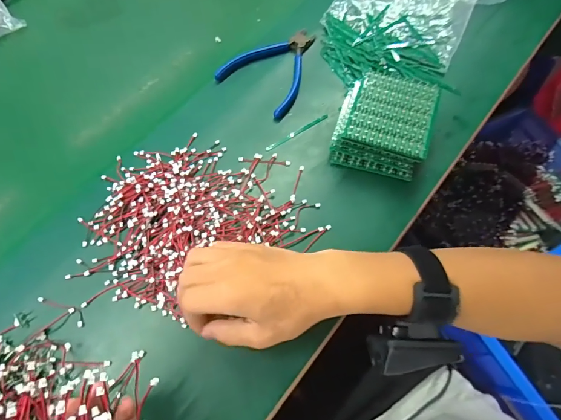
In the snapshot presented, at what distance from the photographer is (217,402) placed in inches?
12.04

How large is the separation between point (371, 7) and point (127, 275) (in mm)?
470

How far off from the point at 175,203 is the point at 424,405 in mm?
374

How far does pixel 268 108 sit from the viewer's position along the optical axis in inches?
17.23

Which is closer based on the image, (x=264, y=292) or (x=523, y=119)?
(x=264, y=292)

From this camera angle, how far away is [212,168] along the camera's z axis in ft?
1.290

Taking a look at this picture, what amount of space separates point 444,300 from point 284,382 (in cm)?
15.4

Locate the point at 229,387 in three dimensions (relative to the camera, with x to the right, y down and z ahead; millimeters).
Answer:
(-46, 159, 310)

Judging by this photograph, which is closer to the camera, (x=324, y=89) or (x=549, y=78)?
(x=324, y=89)

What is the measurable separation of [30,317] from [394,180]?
0.393 m

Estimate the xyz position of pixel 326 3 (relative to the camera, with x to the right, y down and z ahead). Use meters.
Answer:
(0.065, -0.300, 0.518)

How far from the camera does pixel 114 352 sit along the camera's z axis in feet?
1.024

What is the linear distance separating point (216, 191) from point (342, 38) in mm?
274

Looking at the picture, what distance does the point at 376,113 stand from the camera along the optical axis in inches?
14.48

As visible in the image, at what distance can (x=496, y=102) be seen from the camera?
0.444 meters

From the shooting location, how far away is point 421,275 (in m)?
0.273

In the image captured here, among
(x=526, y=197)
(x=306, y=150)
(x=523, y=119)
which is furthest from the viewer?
(x=523, y=119)

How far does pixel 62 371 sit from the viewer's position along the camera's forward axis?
0.983 ft

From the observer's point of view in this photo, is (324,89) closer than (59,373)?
No

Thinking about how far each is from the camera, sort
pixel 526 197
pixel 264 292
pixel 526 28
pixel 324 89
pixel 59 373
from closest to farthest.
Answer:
1. pixel 264 292
2. pixel 59 373
3. pixel 324 89
4. pixel 526 28
5. pixel 526 197

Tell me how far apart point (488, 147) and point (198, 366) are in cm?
90.9

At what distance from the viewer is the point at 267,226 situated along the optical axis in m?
0.363

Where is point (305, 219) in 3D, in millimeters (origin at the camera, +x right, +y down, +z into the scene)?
(26, 10, 370)
